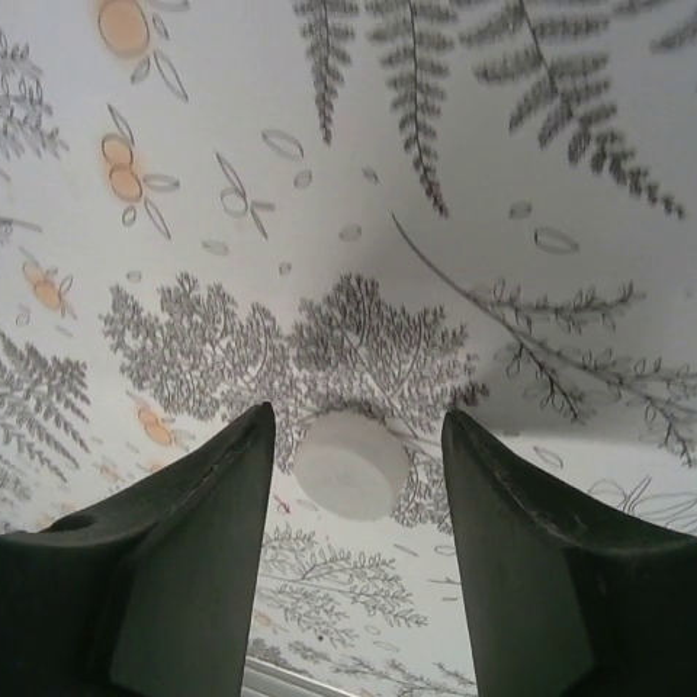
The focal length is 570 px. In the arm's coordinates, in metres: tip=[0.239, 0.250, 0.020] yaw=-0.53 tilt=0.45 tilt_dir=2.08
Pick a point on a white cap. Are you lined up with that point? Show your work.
White cap: at (350, 465)
Spot straight below the gripper: (370, 398)
Offset right in the image: about -0.004 m
Offset up in the image: about -0.022 m
Image right, in the arm's axes = (cos(yaw), sin(yaw)) = (cos(-0.53), sin(-0.53)) = (0.863, -0.506)
Image up, in the arm's axes = (-sin(yaw), cos(yaw)) = (0.506, 0.863)
Move = offset right * image right + offset up * image up = -0.004 * (0.863, -0.506) + (-0.022) * (0.506, 0.863) = (-0.015, -0.017) m
New position = tip + move = (0.239, 0.250) + (-0.015, -0.017) = (0.224, 0.233) m
Distance to move = sqrt((-0.015)^2 + (-0.017)^2) = 0.023 m
Lined up (within 0.02 m)? 0.023 >= 0.02, so no
